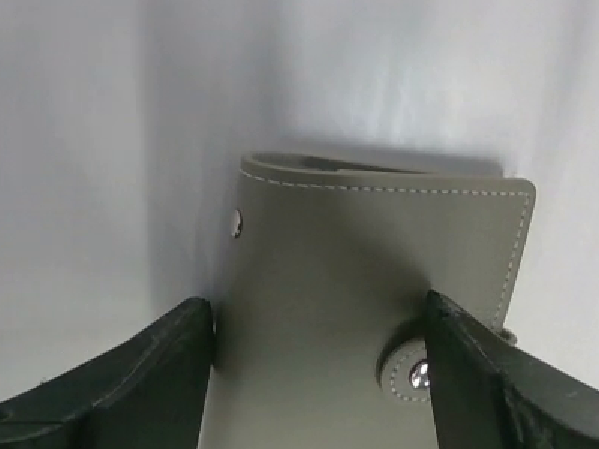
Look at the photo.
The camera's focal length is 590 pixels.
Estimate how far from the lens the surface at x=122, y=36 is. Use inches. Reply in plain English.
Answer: Relative to the camera, the surface at x=122, y=36 sits at a depth of 4.8 inches.
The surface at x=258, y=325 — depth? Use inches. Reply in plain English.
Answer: Along the camera's viewing axis, the surface at x=258, y=325 is 5.4 inches out.
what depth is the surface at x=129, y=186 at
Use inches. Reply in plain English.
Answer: The camera sees the surface at x=129, y=186 at a depth of 5.3 inches.
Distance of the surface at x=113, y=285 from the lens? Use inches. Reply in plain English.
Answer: Measured from the camera, the surface at x=113, y=285 is 5.6 inches away.
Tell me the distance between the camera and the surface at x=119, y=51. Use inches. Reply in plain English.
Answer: Measured from the camera, the surface at x=119, y=51 is 4.8 inches away.
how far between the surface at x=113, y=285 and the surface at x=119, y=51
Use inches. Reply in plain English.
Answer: The distance separating the surface at x=113, y=285 and the surface at x=119, y=51 is roughly 2.2 inches.
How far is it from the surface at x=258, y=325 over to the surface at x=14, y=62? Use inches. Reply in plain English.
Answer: The estimated distance from the surface at x=14, y=62 to the surface at x=258, y=325 is 3.0 inches.
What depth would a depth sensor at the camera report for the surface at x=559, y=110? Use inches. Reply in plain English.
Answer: The surface at x=559, y=110 sits 6.0 inches from the camera.
